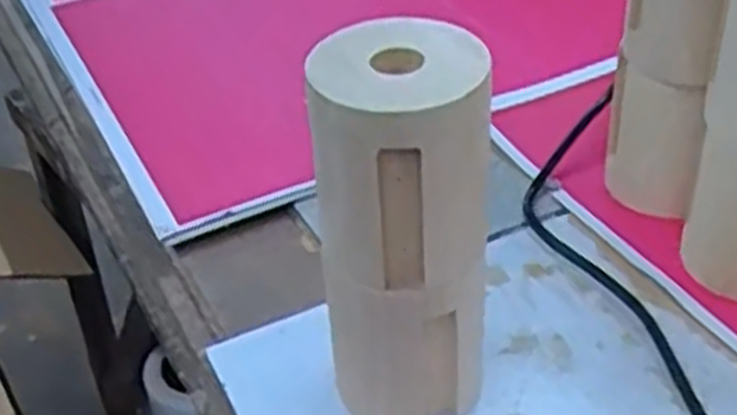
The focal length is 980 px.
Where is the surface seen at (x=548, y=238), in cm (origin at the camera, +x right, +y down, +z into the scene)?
(11.6, 2.0, 63.6)

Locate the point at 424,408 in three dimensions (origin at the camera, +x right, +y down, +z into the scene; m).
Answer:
(0.029, 0.103, 0.506)

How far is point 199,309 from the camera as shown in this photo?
619 mm

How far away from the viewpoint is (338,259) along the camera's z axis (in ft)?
1.55

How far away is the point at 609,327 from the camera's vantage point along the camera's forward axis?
0.57 metres

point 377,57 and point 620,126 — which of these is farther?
point 620,126

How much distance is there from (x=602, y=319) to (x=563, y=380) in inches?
2.13

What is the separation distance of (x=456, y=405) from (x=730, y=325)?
0.558ft

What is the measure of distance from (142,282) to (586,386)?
0.31 m

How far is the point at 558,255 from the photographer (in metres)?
0.62

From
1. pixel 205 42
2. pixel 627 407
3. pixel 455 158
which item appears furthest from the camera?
pixel 205 42

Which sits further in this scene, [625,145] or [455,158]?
[625,145]

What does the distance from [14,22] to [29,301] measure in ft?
1.85

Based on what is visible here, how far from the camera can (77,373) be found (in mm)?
1605

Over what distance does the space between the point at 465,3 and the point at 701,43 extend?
563 mm

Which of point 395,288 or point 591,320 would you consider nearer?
point 395,288

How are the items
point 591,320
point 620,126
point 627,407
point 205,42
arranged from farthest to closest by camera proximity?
point 205,42 > point 620,126 > point 591,320 > point 627,407

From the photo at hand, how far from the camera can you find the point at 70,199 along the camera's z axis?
103.8 centimetres

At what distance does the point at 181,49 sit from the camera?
1180 mm

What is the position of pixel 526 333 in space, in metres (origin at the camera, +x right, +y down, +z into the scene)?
(0.090, 0.072, 0.566)

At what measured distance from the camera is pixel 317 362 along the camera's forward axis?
1.829 feet

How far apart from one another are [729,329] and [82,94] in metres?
0.55

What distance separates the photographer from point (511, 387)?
536 millimetres
